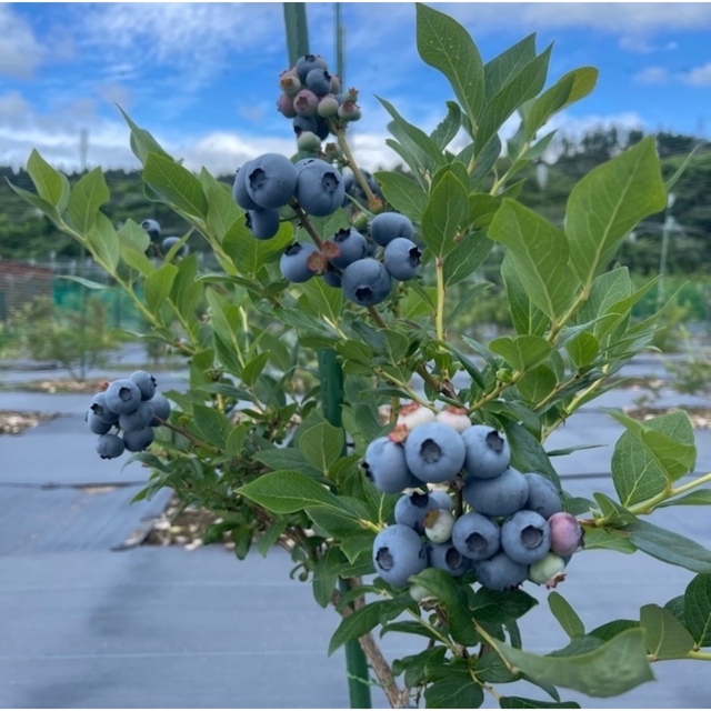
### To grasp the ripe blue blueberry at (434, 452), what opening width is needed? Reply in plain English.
I'd estimate 0.7 in.

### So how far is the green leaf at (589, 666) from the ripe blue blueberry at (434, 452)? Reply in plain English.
Around 2.8 in.

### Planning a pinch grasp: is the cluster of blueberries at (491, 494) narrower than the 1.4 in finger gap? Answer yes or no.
No

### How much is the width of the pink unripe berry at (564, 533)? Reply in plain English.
Around 0.5 in across.

